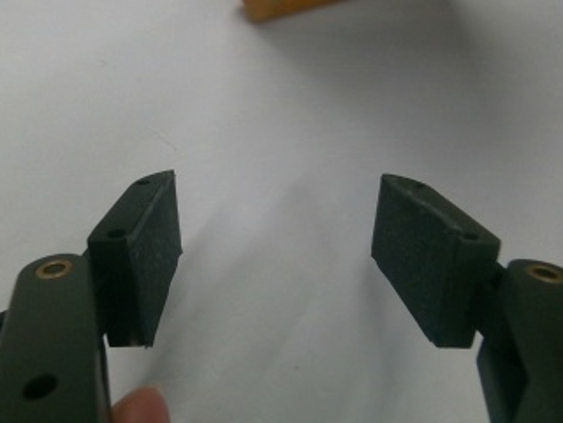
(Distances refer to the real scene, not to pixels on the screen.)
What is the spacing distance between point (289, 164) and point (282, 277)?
4.4 cm

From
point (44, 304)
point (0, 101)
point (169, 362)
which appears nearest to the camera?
point (44, 304)

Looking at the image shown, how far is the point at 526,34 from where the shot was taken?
205 millimetres

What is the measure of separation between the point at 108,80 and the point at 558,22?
0.229 meters

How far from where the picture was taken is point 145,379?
100 mm

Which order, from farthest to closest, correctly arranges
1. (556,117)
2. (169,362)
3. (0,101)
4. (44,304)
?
(556,117) > (0,101) > (169,362) > (44,304)

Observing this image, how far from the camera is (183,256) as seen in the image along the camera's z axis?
0.389ft

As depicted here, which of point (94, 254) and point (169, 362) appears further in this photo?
point (169, 362)

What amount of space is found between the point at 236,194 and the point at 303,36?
0.093 meters

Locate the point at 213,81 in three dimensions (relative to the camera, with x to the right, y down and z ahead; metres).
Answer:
(-0.028, -0.054, 0.156)

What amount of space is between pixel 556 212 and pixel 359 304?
91mm

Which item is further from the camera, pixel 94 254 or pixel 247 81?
pixel 247 81

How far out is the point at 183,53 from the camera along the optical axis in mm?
161

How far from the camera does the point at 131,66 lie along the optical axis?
15.2 centimetres

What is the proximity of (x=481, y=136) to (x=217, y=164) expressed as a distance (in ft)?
0.365

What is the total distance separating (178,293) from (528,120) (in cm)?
16.5

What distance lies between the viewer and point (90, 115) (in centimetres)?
13.8

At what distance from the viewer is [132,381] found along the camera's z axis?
0.099 meters

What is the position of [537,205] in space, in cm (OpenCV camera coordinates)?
(9.7, -0.2, 15.3)

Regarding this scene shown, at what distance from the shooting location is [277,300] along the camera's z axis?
0.117 meters

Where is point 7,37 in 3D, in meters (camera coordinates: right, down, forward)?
(-0.114, -0.072, 0.148)

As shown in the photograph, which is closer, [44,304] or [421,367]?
[44,304]

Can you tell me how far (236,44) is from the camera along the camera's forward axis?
0.169 meters
